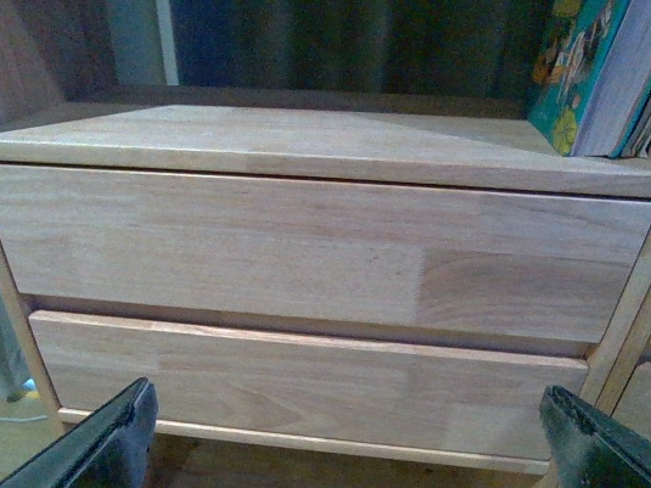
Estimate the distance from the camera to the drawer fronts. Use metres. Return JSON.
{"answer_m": 0.406}
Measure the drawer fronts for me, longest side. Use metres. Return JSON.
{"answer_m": 0.544}
